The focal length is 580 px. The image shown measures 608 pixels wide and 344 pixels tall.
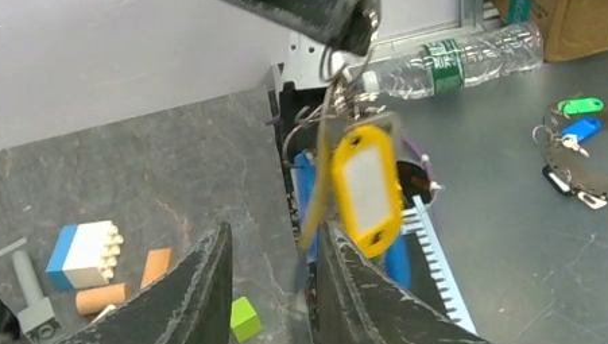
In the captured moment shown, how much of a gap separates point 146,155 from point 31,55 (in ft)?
0.74

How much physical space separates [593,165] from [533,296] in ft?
0.58

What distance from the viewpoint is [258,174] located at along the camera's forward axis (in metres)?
0.69

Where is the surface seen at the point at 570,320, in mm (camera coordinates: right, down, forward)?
(217, 121, 484)

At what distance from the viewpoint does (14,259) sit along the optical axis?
0.61 meters

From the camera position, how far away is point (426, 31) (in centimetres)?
85.4

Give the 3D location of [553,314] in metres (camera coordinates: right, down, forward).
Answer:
(0.206, 0.118, 0.491)

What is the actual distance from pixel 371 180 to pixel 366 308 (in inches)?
3.11

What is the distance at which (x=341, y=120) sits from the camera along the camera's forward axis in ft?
0.54

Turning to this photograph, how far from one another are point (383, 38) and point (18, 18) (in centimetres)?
50.5

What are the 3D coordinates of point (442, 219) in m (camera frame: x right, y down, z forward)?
(0.138, 0.047, 0.588)

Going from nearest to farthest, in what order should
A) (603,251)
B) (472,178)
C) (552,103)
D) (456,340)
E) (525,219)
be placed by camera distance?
(456,340) < (603,251) < (525,219) < (472,178) < (552,103)

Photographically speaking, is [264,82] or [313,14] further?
[264,82]

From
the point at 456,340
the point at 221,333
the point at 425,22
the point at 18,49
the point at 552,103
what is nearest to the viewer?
the point at 456,340

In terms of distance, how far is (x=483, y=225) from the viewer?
57.1cm

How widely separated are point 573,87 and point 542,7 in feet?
0.34

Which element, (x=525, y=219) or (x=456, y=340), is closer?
(x=456, y=340)

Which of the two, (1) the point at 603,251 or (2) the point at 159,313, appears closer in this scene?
(2) the point at 159,313

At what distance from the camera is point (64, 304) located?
589 millimetres

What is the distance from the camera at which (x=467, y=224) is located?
0.58 metres

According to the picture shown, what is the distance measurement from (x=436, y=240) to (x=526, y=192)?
0.360 ft

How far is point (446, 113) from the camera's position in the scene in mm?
705

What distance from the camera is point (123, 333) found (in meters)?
0.08
